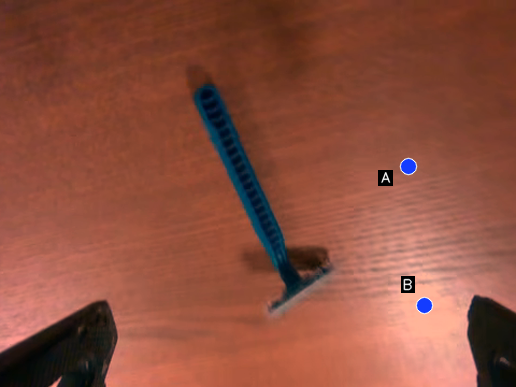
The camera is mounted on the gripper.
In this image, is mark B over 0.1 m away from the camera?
Yes.

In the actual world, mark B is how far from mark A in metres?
0.082

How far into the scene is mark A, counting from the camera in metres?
0.163

